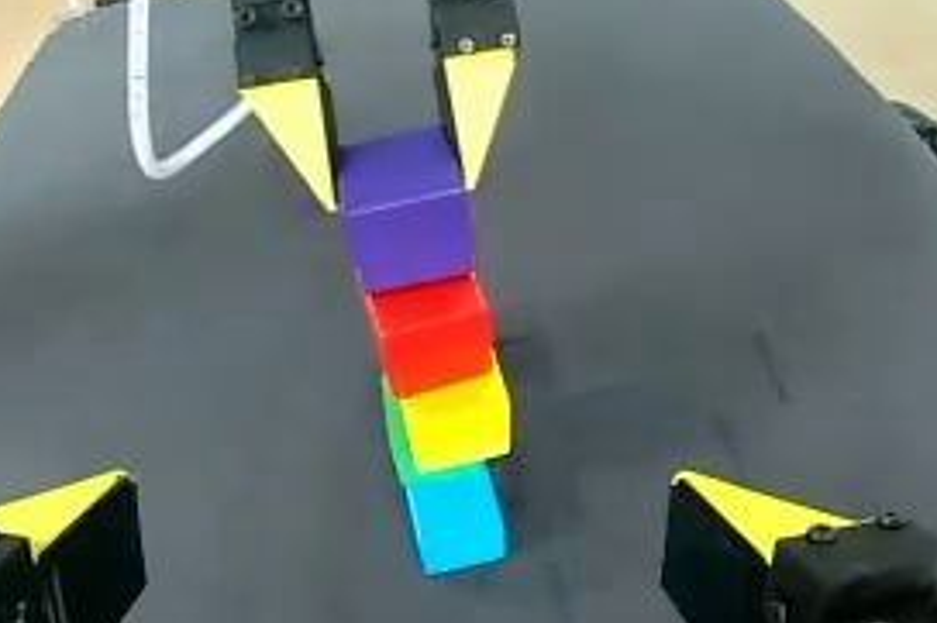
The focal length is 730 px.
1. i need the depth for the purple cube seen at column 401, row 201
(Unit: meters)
0.178 metres
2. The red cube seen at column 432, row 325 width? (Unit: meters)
0.031 metres
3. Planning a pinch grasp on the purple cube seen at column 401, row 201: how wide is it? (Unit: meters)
0.030 metres
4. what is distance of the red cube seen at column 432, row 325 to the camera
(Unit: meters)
0.187 metres
